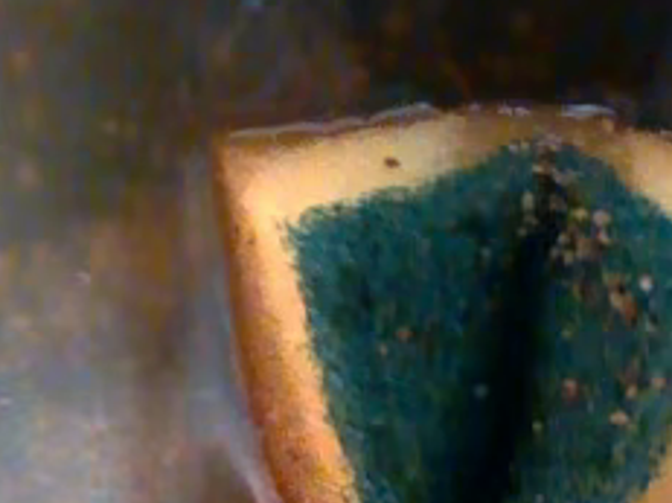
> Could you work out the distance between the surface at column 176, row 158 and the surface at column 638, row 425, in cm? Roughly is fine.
5cm
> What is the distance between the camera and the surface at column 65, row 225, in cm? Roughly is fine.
10cm
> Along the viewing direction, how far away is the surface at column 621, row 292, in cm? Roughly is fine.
8cm
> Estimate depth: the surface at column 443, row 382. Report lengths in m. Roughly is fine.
0.08m
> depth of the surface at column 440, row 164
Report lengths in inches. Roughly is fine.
3in
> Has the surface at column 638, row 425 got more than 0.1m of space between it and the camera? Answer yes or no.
no
